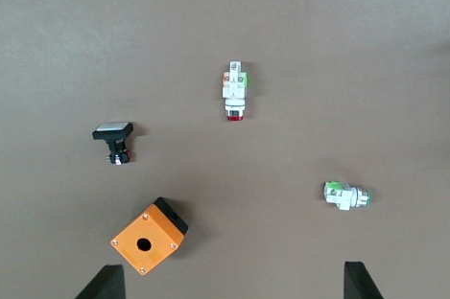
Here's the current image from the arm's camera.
Prompt: How big is the sideways gap from the hand to the orange box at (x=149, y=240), and which way? Answer in m.
Response: left by 0.152 m

Prompt: gripper pushed 0.3 m where it points... still short of the orange box? Write 1 for yes and 0 for no.
Response: 1

